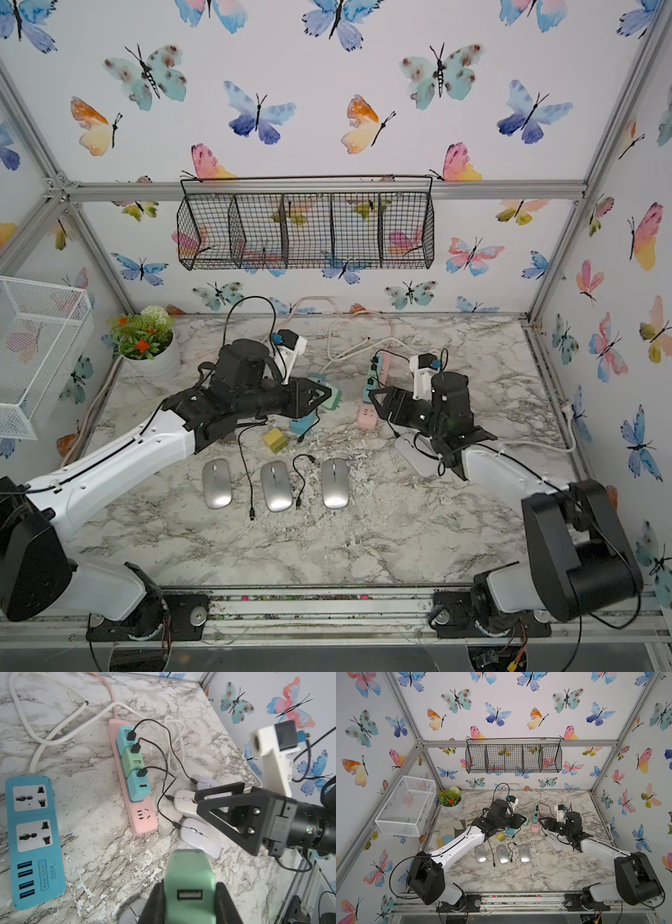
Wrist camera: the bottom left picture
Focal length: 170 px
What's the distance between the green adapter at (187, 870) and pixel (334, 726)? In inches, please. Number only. 24.5
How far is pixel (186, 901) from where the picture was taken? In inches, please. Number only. 2.9
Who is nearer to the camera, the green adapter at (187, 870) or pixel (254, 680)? green adapter at (187, 870)
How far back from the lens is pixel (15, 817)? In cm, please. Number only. 23.8
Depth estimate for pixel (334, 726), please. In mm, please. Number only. 431
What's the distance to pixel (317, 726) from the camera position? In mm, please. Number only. 458
